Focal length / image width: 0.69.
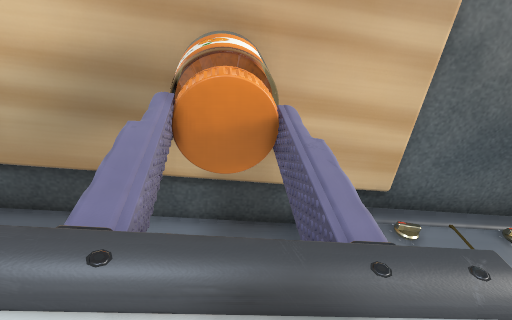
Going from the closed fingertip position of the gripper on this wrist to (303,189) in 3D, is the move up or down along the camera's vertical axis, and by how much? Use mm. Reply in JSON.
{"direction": "down", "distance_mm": 35}

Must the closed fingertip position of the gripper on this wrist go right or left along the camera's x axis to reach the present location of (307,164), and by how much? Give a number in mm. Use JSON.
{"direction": "right", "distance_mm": 38}

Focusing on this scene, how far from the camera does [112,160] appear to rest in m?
0.122

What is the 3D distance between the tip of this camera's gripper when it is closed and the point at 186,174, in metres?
0.171

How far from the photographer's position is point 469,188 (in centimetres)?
43.3

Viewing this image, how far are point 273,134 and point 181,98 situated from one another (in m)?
0.052

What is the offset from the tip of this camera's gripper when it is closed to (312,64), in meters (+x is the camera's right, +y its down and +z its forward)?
(0.069, -0.063, 0.117)

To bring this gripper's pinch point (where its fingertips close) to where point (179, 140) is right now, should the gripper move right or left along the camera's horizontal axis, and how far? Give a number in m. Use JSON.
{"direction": "left", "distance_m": 0.023}

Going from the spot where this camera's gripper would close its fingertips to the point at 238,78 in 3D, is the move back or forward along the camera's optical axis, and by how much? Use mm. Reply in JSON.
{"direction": "back", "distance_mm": 28}

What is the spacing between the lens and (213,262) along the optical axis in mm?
72

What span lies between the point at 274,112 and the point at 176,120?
5.2 centimetres

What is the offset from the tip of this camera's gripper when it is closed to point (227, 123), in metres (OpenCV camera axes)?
(0.003, 0.005, -0.017)

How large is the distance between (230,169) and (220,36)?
0.319 feet

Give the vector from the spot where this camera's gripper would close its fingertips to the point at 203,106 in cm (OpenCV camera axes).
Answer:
(-0.9, -0.3, -2.3)

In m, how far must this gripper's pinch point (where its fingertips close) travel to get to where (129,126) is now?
0.068

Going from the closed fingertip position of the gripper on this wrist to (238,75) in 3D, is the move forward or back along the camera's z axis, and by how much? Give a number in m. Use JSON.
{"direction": "back", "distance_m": 0.027}

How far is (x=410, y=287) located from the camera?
2.92 inches

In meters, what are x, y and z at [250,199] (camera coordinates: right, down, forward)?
(-0.006, 0.045, 0.408)

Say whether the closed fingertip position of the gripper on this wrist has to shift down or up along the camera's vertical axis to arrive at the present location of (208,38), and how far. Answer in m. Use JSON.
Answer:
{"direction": "up", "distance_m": 0.058}

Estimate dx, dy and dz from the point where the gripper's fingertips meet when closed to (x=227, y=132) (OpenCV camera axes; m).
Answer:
(0.002, 0.009, -0.015)
